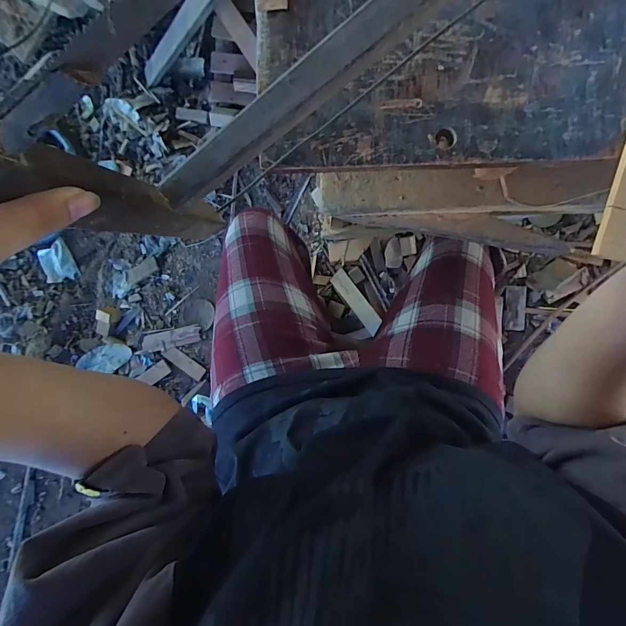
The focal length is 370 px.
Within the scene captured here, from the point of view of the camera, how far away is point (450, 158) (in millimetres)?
371

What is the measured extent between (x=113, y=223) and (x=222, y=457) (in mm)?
339

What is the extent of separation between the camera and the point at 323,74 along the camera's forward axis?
0.254 m

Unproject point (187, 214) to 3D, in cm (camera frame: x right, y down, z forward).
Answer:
(-10.8, -8.5, 32.0)

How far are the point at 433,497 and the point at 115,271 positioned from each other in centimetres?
114.8

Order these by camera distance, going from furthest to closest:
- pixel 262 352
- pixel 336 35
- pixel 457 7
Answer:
pixel 262 352
pixel 457 7
pixel 336 35

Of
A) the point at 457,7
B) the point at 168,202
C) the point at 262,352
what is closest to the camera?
the point at 168,202

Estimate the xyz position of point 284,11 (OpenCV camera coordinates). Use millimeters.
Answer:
(-28, -300, 369)

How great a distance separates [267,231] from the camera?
0.626 meters

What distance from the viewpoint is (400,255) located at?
3.524ft

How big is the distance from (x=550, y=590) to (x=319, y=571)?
120 millimetres

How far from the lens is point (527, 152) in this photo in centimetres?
36.4

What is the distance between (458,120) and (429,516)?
354mm

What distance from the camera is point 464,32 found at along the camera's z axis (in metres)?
0.358

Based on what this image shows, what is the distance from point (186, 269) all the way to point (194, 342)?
0.721 ft

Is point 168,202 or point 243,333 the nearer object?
point 168,202

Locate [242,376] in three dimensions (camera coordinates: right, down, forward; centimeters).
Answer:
(-9.8, 8.8, 51.4)

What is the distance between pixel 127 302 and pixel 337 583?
1.100 meters

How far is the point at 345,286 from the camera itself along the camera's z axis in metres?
1.087

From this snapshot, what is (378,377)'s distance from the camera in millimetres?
465

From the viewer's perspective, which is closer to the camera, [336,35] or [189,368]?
[336,35]

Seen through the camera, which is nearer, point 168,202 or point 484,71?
point 168,202

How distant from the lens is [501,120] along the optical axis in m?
0.363
